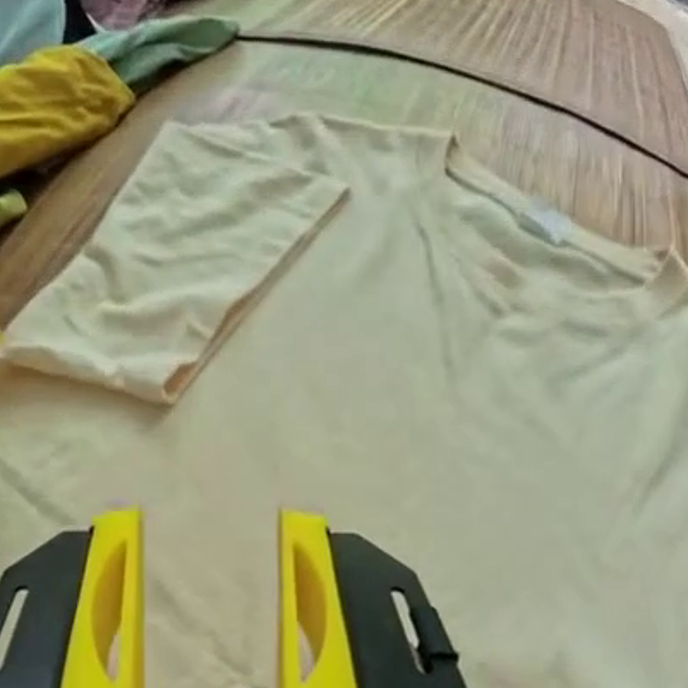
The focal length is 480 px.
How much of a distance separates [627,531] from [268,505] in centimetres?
20.0

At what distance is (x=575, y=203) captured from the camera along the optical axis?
14.90 inches

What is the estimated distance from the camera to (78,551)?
81 mm

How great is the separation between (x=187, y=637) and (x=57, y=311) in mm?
237

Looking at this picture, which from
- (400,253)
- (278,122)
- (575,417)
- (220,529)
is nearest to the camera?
(220,529)

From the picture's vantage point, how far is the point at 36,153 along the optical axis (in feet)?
1.26

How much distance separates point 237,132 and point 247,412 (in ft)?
0.87

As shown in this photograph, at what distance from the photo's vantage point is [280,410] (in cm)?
26.4

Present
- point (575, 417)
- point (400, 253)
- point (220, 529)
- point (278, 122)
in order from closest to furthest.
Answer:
1. point (220, 529)
2. point (575, 417)
3. point (400, 253)
4. point (278, 122)

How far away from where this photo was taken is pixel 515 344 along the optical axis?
0.30 m

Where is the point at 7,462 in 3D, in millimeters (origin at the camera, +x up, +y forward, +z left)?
(-59, 242, 206)

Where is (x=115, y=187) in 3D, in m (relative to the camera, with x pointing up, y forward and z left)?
(0.144, 0.384, 0.179)

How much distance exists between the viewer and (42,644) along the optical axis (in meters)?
0.06

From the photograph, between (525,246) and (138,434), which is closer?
(138,434)

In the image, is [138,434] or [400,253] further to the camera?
[400,253]

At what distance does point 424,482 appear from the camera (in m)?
0.24

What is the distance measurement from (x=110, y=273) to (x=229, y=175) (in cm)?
12.0

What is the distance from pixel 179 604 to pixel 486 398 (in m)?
0.20

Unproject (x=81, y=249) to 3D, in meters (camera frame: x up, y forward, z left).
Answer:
(0.086, 0.345, 0.193)

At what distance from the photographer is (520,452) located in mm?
258

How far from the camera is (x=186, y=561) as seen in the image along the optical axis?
21.5 centimetres

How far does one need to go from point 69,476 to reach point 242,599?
0.418 ft
